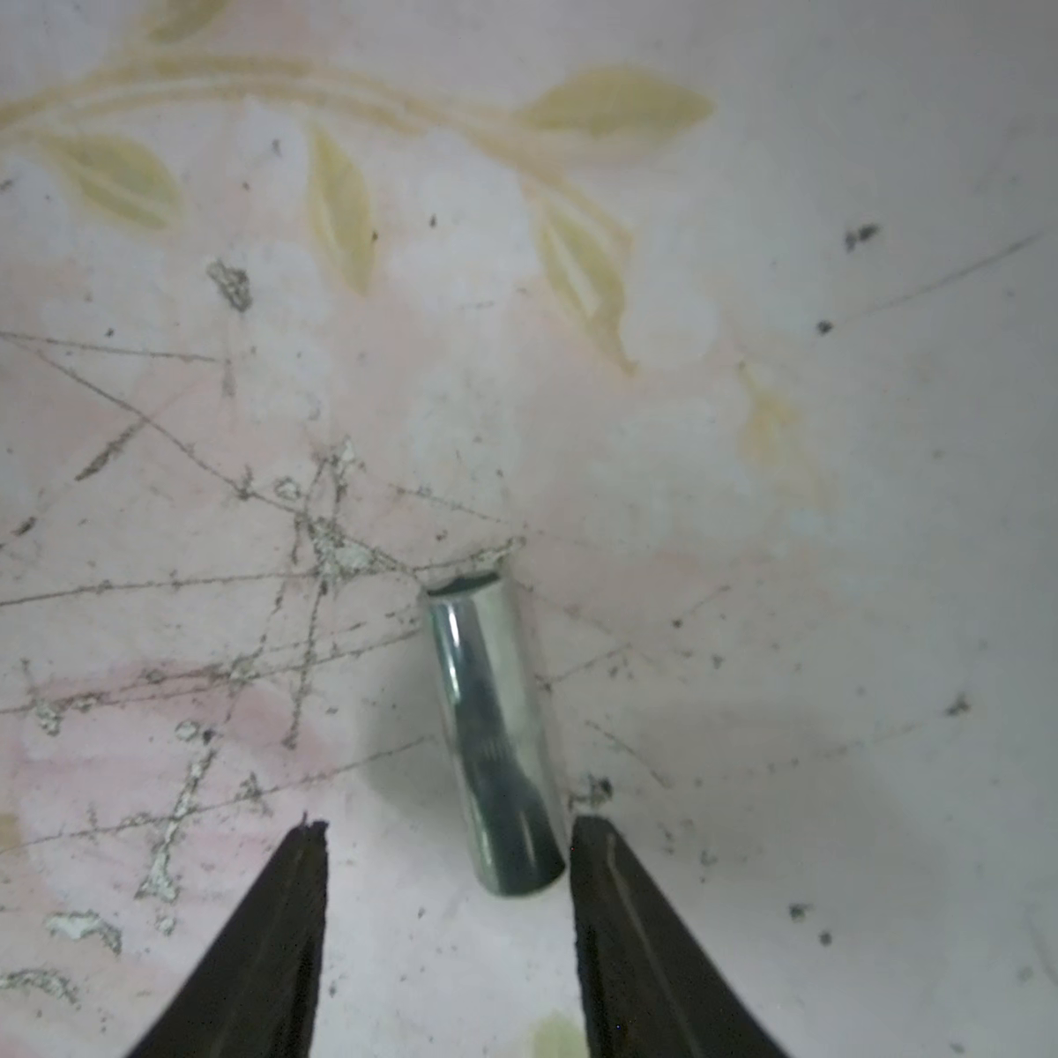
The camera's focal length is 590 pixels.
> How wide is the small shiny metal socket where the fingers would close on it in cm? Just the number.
1.7
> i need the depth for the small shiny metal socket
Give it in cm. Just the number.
10.1
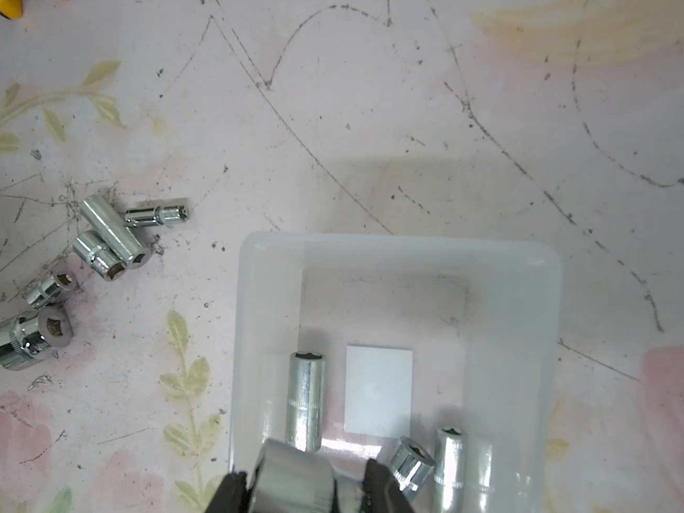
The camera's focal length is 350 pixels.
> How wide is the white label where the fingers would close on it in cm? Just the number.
3.6
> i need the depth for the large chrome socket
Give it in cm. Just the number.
7.9
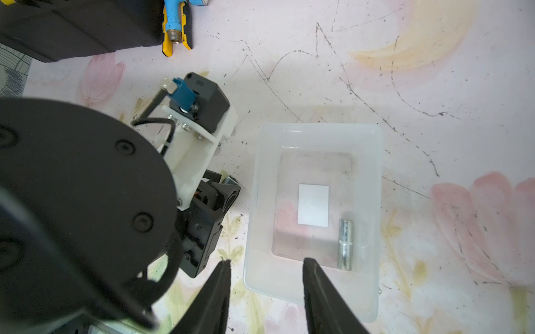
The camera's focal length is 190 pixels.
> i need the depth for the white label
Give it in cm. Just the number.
23.0
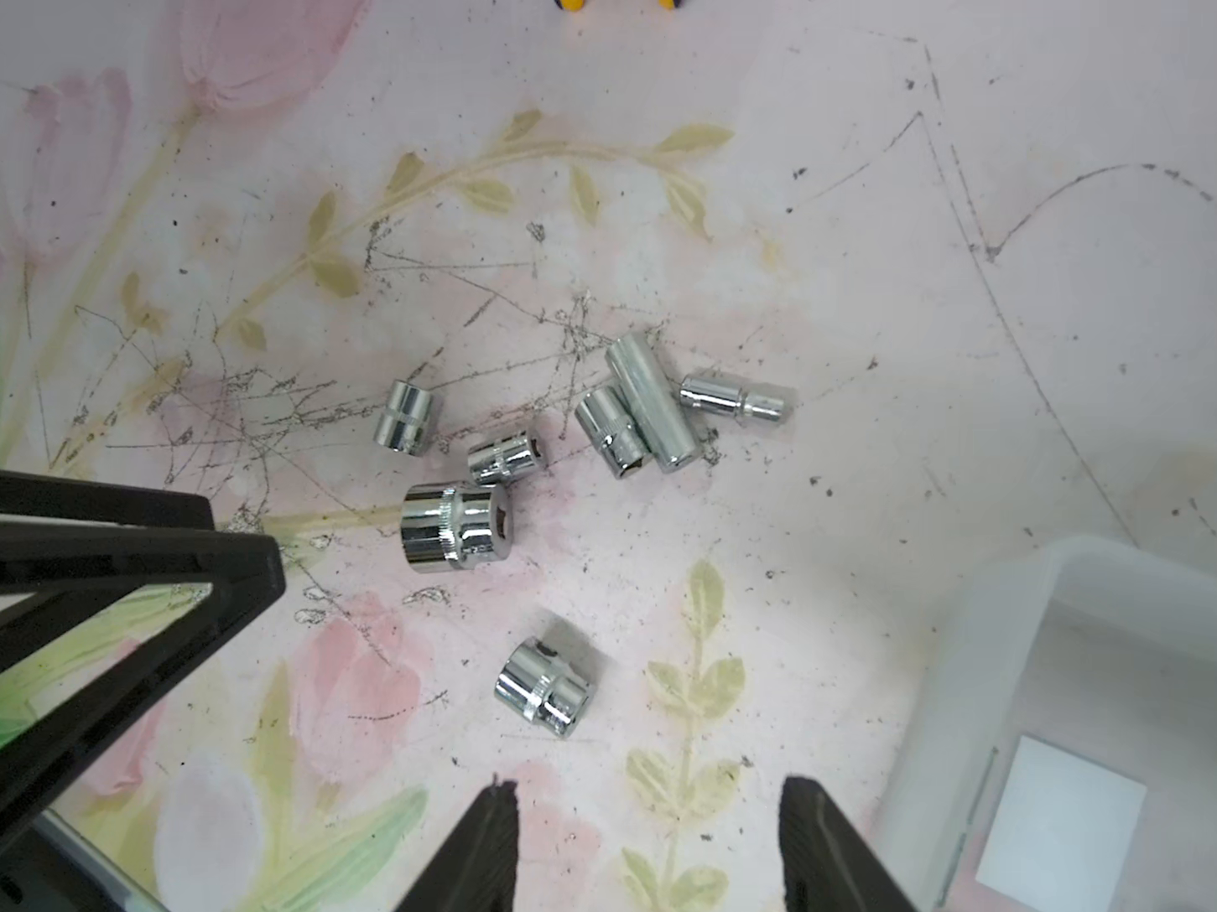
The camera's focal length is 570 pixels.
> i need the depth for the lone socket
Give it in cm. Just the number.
19.5
